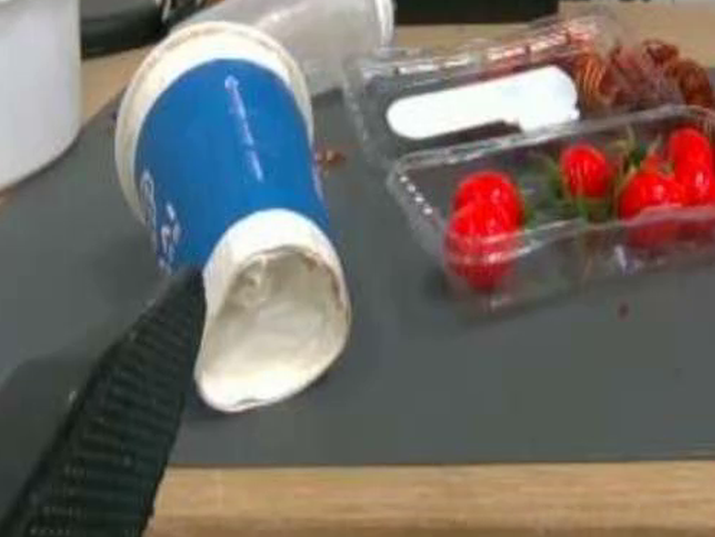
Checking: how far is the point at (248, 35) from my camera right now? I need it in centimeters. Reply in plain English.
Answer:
32.2 centimetres from the camera.
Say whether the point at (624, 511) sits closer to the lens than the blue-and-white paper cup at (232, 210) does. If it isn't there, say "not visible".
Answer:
yes
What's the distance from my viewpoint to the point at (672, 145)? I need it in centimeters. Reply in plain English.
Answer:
Maybe 37.8 centimetres.
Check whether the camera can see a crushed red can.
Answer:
no
